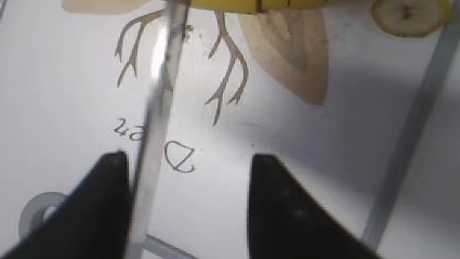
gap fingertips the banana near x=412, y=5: 146mm
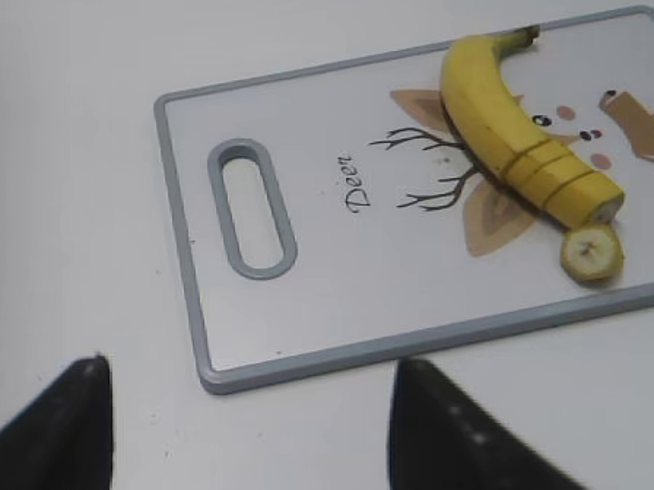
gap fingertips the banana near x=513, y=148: 320mm
